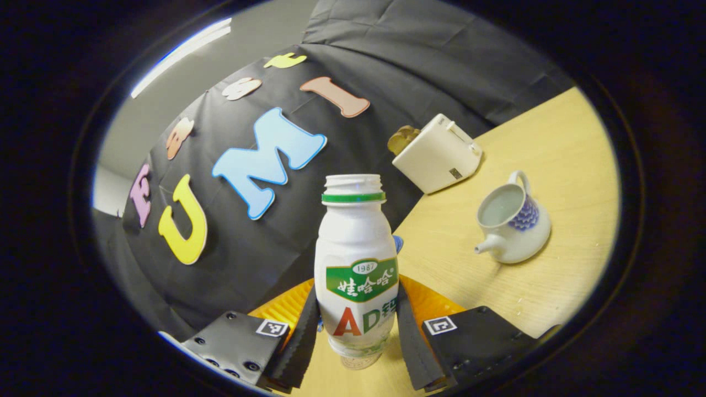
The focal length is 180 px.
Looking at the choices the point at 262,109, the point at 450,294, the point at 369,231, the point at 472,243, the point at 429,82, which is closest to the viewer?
the point at 369,231

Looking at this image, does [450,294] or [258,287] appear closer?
[450,294]

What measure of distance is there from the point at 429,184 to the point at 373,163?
0.20 metres

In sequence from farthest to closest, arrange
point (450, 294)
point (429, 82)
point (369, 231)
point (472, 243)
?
1. point (429, 82)
2. point (472, 243)
3. point (450, 294)
4. point (369, 231)

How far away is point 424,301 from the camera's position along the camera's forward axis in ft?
0.30

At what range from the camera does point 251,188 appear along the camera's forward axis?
50.3cm

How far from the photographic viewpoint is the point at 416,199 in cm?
57.0

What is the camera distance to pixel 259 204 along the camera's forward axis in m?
0.50

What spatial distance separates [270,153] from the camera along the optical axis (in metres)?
0.53

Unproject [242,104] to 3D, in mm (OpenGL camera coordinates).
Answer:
(-482, 489, -545)

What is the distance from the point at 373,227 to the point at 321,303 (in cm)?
7.1

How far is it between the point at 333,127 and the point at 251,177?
1.120 feet

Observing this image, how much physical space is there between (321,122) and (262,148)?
0.23m

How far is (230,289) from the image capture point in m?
0.45

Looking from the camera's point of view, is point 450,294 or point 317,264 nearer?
point 317,264

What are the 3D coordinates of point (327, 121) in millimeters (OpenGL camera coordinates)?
(-88, 331, -568)

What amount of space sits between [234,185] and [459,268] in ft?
2.13

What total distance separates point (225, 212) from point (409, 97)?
0.84 metres

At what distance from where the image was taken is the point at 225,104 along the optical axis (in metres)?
0.54

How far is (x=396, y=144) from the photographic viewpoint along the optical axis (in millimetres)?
467

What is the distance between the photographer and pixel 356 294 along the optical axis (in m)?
0.09

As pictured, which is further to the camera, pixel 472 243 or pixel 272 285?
pixel 272 285

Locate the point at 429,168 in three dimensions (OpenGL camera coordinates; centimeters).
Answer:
(20.4, 10.3, -42.7)
